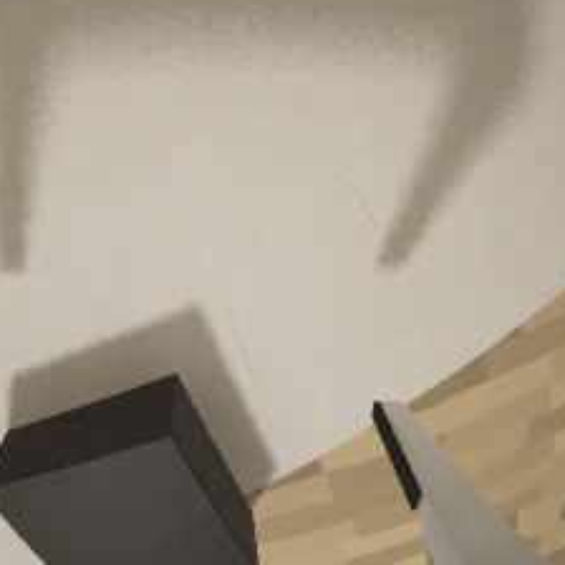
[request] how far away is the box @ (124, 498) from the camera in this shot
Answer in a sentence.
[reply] The camera is 12.9cm from the box @ (124, 498).
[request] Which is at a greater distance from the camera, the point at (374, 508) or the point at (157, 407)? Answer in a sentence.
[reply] I think the point at (374, 508).
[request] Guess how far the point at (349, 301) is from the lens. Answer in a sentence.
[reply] It's about 15.4cm away.
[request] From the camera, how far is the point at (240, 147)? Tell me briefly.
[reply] About 13.3cm from the camera.
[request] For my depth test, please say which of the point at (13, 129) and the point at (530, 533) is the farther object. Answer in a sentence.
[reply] The point at (530, 533) sits farther back.
